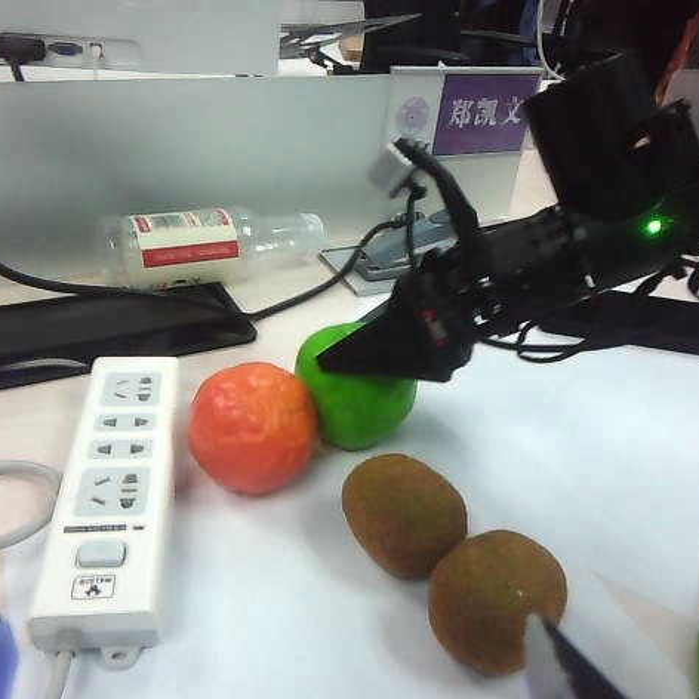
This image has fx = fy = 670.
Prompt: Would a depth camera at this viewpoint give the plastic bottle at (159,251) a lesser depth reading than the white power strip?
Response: No

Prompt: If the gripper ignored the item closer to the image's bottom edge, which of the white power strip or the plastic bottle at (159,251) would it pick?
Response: The plastic bottle

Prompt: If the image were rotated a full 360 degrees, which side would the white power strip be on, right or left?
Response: Left

